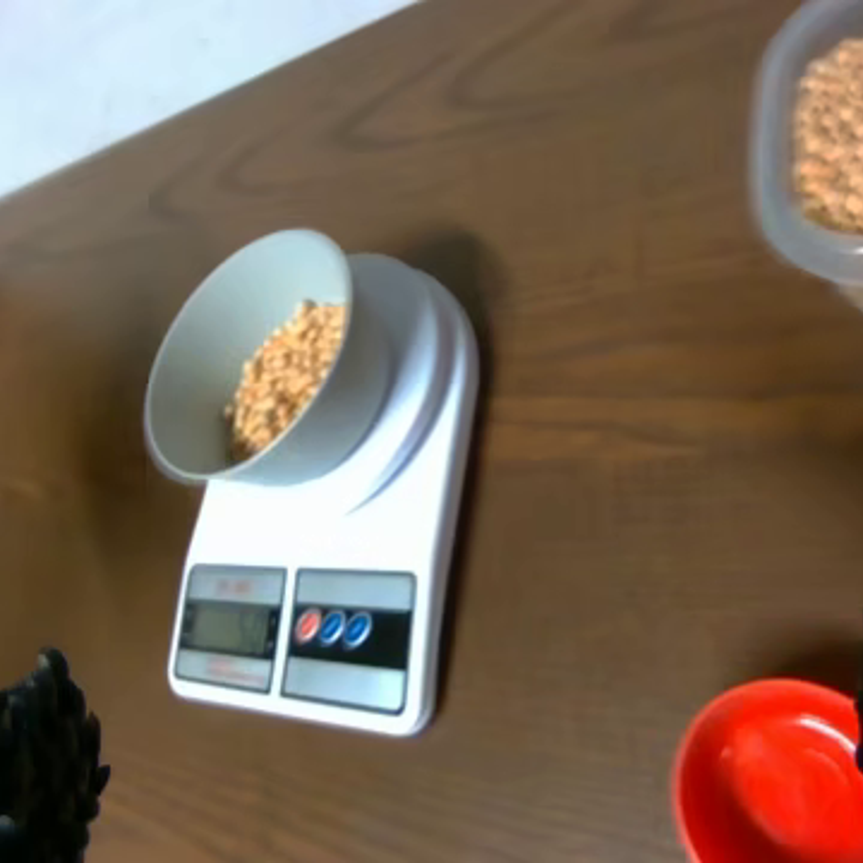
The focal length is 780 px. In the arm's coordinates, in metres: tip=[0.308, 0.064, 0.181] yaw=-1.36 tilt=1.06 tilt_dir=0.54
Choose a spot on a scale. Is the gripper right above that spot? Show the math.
Scale: pixel (308, 614)
Spot straight below the gripper: (752, 821)
Error right in the image ≈ -0.173 m
Error up in the image ≈ 0.087 m
Image right, in the arm's axes = (cos(yaw), sin(yaw)) = (cos(-1.36), sin(-1.36)) = (0.209, -0.978)
Image up, in the arm's axes = (-sin(yaw), cos(yaw)) = (0.978, 0.209)
Move = error right × image right + error up × image up = -0.173 × (0.209, -0.978) + 0.087 × (0.978, 0.209) = (0.049, 0.187) m
New position = tip + move = (0.308, 0.064) + (0.049, 0.187) = (0.357, 0.251) m
Length of the move = √(0.049² + 0.187²) = 0.193 m
Lined up (within 0.02 m)? 0.193 ≥ 0.02, so no
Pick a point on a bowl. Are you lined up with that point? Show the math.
Bowl: pixel (288, 272)
Spot straight below the gripper: (752, 821)
Error right in the image ≈ -0.158 m
Error up in the image ≈ 0.236 m
Image right, in the arm's axes = (cos(yaw), sin(yaw)) = (cos(-1.36), sin(-1.36)) = (0.209, -0.978)
Image up, in the arm's axes = (-sin(yaw), cos(yaw)) = (0.978, 0.209)
Move = error right × image right + error up × image up = -0.158 × (0.209, -0.978) + 0.236 × (0.978, 0.209) = (0.198, 0.204) m
New position = tip + move = (0.308, 0.064) + (0.198, 0.204) = (0.506, 0.268) m
Length of the move = √(0.198² + 0.204²) = 0.284 m
Lined up (within 0.02 m)? 0.284 ≥ 0.02, so no
